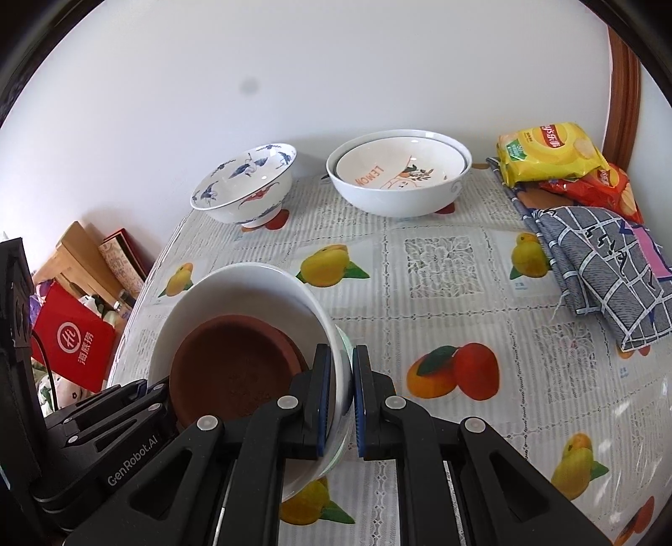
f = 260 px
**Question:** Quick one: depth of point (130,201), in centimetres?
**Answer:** 48.6 centimetres

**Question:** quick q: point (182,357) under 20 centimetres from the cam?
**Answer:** yes

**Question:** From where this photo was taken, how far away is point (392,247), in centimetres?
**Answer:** 28.8 centimetres

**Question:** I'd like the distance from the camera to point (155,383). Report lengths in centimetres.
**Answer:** 11.2 centimetres

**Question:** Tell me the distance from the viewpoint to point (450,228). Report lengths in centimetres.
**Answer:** 28.7 centimetres

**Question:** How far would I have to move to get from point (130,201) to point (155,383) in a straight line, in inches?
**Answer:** 25.4 inches

